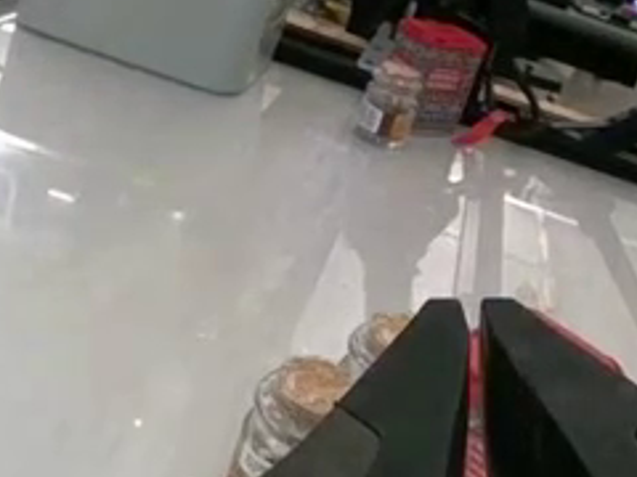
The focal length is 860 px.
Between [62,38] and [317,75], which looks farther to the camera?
[317,75]

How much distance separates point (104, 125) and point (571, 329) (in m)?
0.296

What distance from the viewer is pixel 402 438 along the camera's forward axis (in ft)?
0.225

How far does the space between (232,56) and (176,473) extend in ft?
1.166

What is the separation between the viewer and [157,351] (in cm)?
35.5

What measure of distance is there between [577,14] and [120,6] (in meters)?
0.655

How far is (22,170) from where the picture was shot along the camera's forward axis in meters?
0.449

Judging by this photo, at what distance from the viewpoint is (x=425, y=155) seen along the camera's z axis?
2.096ft

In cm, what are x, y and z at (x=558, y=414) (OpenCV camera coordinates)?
(2.1, 1.5, 7.2)

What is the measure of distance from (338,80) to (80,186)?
1.070 ft

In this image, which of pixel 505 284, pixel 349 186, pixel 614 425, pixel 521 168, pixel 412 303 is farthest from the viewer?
pixel 521 168

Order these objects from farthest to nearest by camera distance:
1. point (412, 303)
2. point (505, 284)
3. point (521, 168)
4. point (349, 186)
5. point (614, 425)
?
point (521, 168) → point (349, 186) → point (505, 284) → point (412, 303) → point (614, 425)

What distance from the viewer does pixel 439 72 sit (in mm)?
648

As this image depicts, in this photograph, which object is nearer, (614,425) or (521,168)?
(614,425)

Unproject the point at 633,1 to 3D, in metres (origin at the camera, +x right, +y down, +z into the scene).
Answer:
(0.461, -0.347, 1.202)

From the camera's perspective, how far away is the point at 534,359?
0.277 ft

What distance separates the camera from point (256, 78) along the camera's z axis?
0.659 meters

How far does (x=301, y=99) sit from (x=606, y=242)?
0.252 meters

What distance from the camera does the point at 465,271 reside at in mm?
492

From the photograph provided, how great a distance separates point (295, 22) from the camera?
0.769 m

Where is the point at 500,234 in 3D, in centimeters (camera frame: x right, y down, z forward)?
(11.9, -0.3, 55.2)

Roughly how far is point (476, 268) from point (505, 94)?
298 mm

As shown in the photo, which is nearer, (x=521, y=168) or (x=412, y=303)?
(x=412, y=303)
